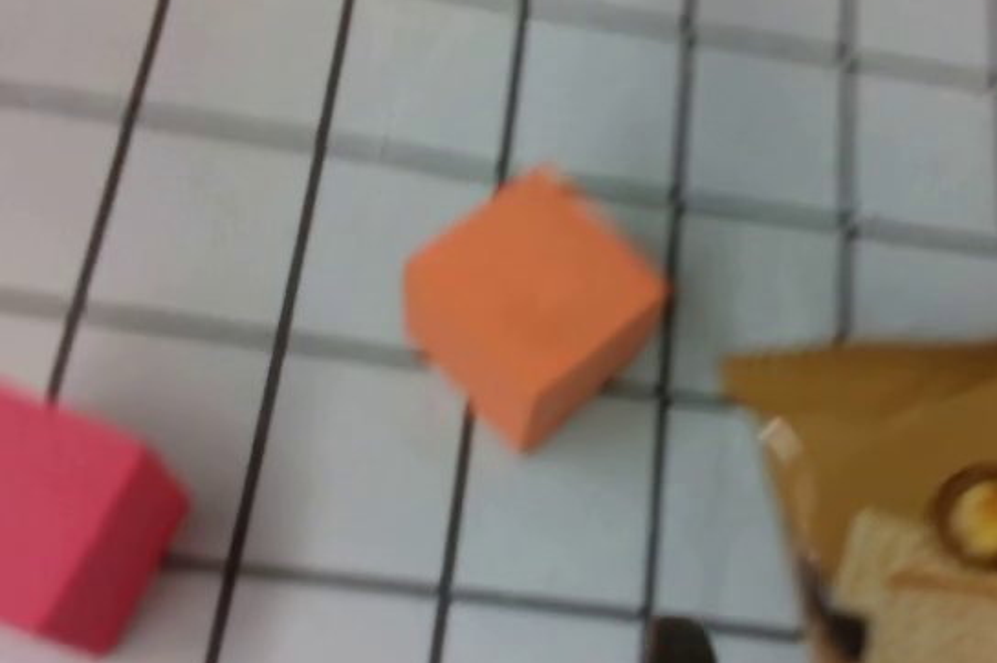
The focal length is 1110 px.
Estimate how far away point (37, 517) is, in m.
0.17
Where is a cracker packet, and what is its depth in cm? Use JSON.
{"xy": [979, 623], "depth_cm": 19.8}
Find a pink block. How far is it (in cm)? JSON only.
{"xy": [92, 508], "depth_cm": 17.1}
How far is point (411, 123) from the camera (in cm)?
23.9
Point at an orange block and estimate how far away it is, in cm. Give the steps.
Location: (532, 303)
Endpoints: (459, 224), (602, 381)
Size in the image = sqrt((602 - 459)^2 + (381 - 224)^2) = 212 px
True size: about 4.1 cm
Depth = focal length * true size / size in the image = 1110 * 4.1 / 212 = 21.5 cm
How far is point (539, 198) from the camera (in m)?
0.20
